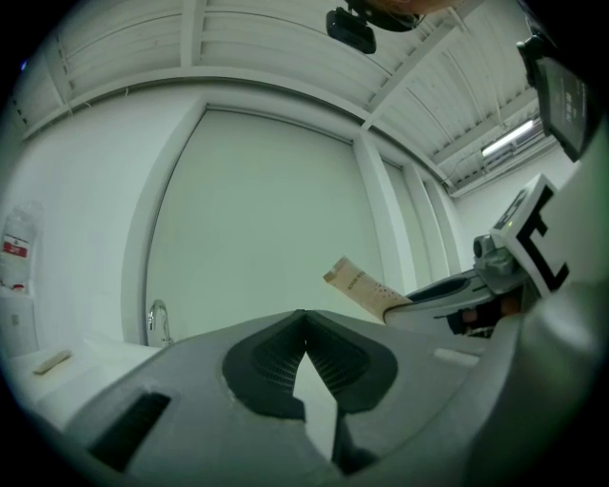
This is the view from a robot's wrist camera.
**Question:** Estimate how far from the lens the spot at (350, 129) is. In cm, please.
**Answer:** The camera is separated from the spot at (350, 129) by 131.2 cm.

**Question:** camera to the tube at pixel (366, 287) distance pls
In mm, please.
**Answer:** In this image, the depth of the tube at pixel (366, 287) is roughly 158 mm.

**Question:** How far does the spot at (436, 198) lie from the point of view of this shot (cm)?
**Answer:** The range from the camera to the spot at (436, 198) is 207.1 cm.

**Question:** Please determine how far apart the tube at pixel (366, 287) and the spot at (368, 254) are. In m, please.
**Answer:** The distance of the tube at pixel (366, 287) from the spot at (368, 254) is about 0.988 m.

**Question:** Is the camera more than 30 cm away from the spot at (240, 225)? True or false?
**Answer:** True.

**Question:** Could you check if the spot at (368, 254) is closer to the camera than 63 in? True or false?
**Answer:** True.

